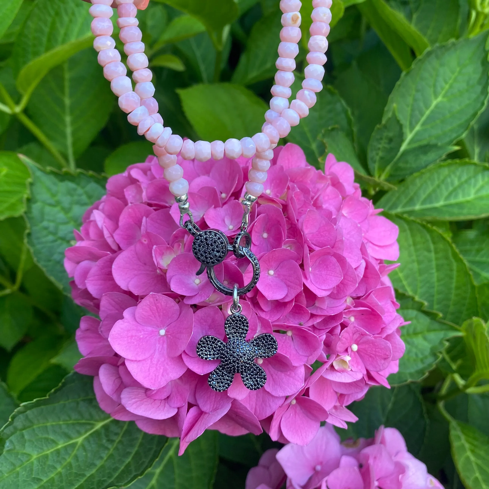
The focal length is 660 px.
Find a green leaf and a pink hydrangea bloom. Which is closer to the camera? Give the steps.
Green leaf: pixel (57, 216), depth ≈ 40.6 cm
Pink hydrangea bloom: pixel (284, 302), depth ≈ 30.3 cm
Compare the depths: 30.3 < 40.6
Closer: pink hydrangea bloom
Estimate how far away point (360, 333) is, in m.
0.310
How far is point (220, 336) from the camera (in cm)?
30.3
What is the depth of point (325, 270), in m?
0.306
